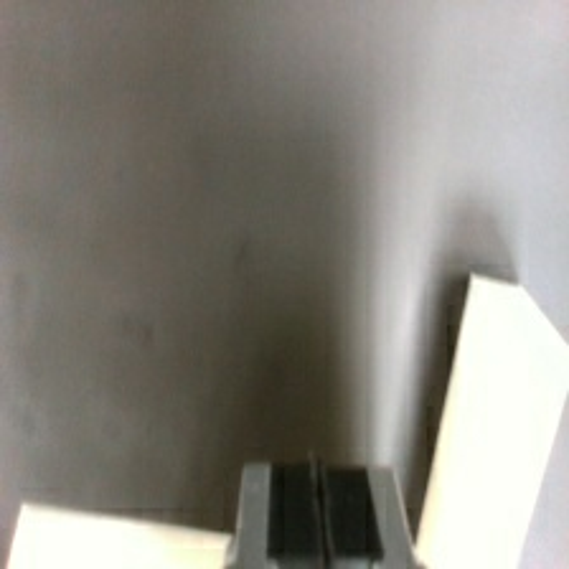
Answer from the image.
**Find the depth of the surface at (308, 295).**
It's about 0.157 m away.

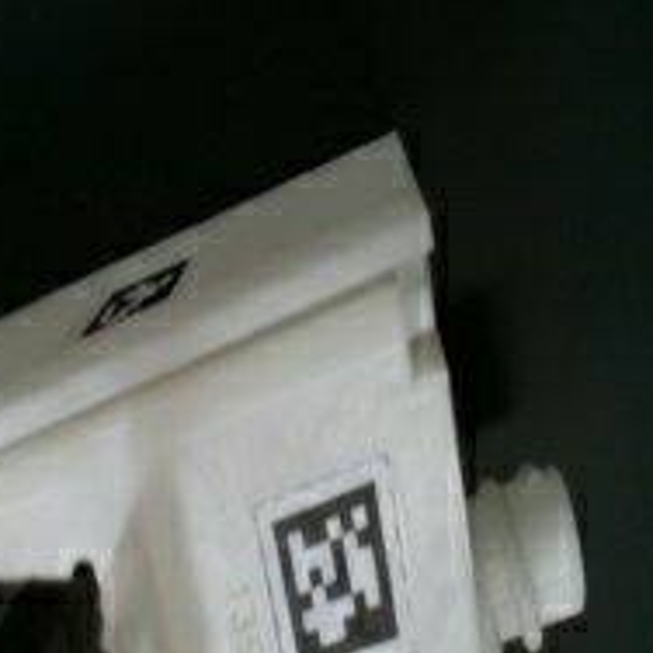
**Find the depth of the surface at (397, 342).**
It's about 0.096 m away.

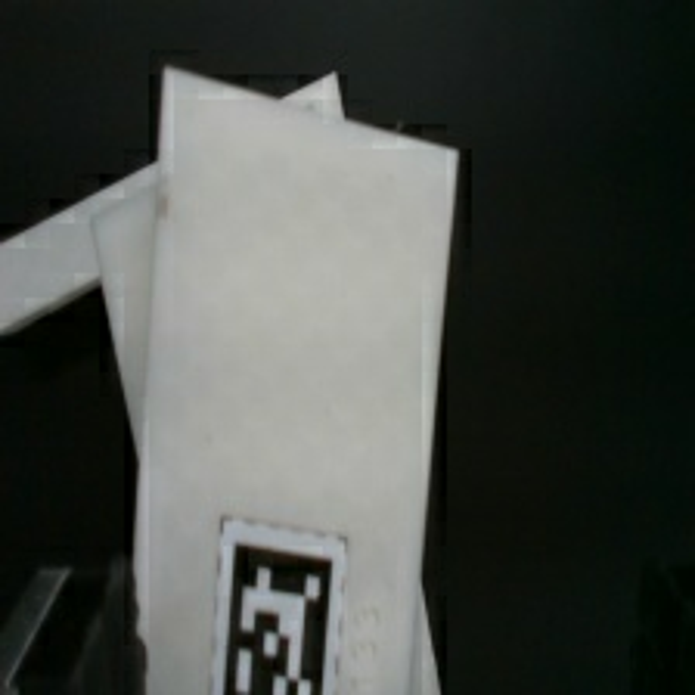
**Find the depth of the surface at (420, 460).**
It's about 0.099 m away.

